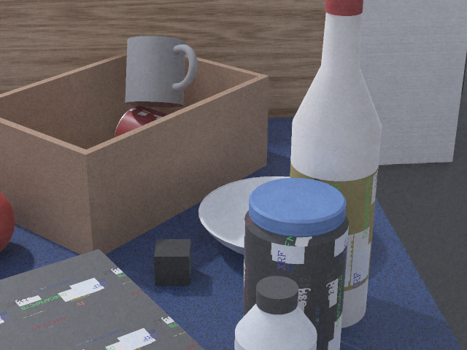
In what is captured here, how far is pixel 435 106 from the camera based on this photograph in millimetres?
2780

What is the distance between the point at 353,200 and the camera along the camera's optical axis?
726 mm

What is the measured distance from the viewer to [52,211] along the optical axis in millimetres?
901

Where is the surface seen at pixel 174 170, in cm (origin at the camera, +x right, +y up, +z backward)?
(-6.6, 0.5, -94.9)

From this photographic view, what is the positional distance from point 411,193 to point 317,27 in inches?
60.68

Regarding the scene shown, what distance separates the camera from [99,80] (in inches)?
42.88

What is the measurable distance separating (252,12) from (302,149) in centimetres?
51.7

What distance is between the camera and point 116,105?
1.13m

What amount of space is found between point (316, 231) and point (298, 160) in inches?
3.69

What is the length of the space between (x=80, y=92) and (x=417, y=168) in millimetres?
1940

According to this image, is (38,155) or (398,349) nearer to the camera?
(398,349)

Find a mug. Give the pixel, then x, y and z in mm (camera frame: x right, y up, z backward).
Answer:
[157, 71], at (-89, 122, -1011)

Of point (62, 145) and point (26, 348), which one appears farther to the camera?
point (62, 145)

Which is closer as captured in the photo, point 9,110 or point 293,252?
point 293,252

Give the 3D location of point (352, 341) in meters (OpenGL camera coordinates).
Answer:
(0.106, -0.148, -0.764)

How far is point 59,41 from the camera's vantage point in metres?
1.18

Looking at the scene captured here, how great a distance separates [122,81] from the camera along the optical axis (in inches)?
44.22

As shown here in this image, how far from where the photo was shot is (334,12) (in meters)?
0.68
